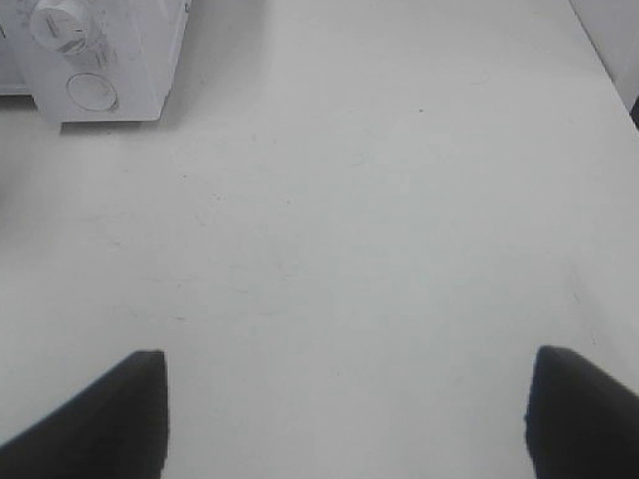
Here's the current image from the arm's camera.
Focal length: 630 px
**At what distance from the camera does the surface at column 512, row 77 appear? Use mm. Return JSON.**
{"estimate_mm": 576}

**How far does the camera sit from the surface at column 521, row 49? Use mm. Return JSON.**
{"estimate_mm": 604}

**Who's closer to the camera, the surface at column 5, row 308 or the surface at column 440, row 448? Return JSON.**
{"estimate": "surface at column 440, row 448"}

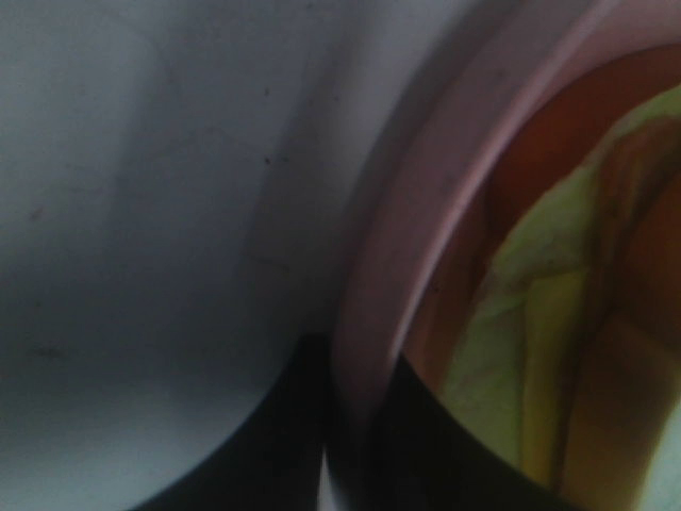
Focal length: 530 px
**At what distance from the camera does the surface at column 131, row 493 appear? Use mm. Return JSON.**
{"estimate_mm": 114}

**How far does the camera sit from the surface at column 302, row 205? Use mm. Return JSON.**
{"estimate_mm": 107}

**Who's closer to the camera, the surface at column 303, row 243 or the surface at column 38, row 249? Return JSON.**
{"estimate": "surface at column 38, row 249"}

